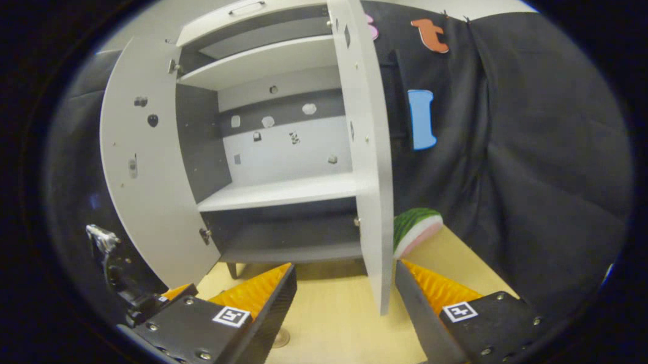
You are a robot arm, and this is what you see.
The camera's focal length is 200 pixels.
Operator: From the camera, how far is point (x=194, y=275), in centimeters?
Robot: 41.7
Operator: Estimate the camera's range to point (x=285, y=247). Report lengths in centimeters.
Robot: 61.1
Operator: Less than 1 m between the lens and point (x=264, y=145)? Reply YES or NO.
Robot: YES
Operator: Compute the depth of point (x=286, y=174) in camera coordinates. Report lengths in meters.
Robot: 0.760
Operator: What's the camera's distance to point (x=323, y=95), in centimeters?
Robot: 65.8
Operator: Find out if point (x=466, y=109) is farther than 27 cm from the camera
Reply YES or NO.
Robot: YES
